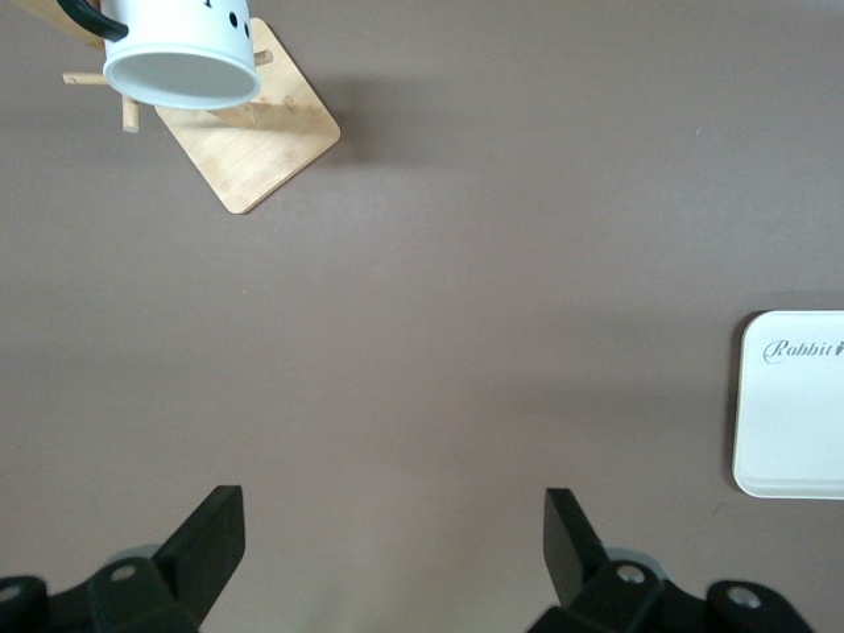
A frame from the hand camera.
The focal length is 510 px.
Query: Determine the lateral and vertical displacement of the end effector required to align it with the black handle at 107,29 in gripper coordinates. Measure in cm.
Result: left 15.7 cm, up 20.6 cm
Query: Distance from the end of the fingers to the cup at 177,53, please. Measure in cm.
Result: 27.3 cm
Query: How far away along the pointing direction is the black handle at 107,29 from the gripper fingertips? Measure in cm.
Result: 12.0 cm
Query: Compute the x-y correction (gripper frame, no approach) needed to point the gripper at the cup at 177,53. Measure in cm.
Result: left 12.8 cm, up 20.0 cm
